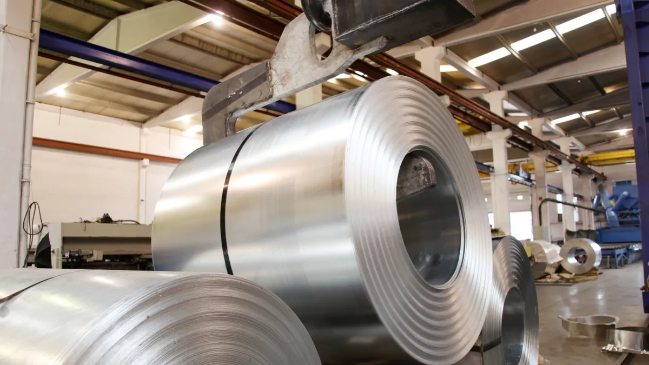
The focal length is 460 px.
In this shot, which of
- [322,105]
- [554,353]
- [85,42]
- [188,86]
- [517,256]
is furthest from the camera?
[188,86]

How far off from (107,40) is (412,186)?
6.18 metres

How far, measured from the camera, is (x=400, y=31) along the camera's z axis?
107cm

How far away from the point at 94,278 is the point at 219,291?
21 cm

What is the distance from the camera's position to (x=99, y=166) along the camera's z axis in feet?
32.5

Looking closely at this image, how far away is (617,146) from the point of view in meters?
15.4

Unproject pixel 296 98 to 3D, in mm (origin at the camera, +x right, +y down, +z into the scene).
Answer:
(-316, -957, 5238)

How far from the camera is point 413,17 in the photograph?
1.01 m

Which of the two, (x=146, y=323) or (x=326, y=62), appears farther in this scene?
(x=326, y=62)

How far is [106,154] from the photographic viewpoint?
9.99 metres

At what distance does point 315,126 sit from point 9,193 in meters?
2.99

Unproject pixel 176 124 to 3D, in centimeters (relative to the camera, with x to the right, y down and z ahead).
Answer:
(-360, -142, 1123)

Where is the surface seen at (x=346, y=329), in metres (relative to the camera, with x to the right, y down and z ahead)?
(0.05, 0.32, 1.00)

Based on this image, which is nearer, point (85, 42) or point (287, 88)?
point (287, 88)

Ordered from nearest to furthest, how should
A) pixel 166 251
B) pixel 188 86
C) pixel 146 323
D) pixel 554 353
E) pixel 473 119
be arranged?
pixel 146 323, pixel 166 251, pixel 554 353, pixel 188 86, pixel 473 119

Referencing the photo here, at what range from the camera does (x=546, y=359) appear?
2814 mm

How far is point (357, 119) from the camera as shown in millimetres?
989

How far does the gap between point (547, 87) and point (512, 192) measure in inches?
391

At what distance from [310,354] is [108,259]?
5149mm

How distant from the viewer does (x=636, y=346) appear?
2.96 m

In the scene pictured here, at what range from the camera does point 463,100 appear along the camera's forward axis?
24.8ft

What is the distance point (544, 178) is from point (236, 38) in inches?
341

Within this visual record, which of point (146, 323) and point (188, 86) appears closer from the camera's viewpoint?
point (146, 323)
